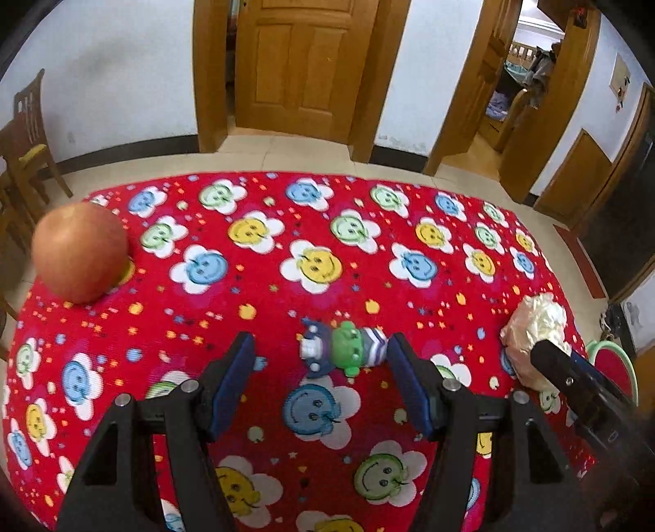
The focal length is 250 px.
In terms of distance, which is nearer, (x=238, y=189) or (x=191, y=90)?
(x=238, y=189)

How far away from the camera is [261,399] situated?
10.8cm

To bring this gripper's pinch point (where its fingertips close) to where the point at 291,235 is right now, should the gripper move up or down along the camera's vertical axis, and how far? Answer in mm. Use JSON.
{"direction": "up", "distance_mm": 60}

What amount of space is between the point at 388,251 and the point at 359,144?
4.212 feet

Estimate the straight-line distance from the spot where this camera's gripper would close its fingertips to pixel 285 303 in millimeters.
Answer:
29

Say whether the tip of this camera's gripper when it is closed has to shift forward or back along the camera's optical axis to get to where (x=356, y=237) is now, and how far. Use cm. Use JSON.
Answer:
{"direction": "forward", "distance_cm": 4.9}

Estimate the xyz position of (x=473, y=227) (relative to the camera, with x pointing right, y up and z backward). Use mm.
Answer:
(147, 43, -216)

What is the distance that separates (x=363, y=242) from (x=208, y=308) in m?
0.112

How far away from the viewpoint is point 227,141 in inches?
52.27

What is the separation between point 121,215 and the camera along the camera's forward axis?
162 millimetres

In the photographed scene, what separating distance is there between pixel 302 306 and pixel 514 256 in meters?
0.220

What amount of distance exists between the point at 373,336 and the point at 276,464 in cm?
7.9

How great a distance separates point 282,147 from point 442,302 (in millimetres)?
1414

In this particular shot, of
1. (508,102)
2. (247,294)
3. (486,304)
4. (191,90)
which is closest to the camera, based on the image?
(247,294)

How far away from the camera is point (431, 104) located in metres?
1.017

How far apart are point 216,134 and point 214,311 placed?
147.2 cm

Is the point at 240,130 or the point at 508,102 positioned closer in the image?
the point at 240,130

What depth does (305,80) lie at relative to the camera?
1144mm

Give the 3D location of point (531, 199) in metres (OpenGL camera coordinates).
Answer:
(1.682, 0.586, -1.465)

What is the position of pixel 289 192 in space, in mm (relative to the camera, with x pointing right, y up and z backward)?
(-29, 65, -200)

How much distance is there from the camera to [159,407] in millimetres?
61

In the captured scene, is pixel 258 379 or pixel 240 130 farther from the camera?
pixel 240 130

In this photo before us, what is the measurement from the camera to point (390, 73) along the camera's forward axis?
902 mm

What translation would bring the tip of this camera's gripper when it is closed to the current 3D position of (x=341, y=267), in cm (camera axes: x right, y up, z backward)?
(1.1, 3.7, -3.1)

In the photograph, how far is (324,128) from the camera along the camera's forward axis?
136.6cm

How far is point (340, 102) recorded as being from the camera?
1210 mm

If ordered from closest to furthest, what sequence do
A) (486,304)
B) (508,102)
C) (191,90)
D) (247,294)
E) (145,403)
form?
(145,403) < (247,294) < (486,304) < (191,90) < (508,102)
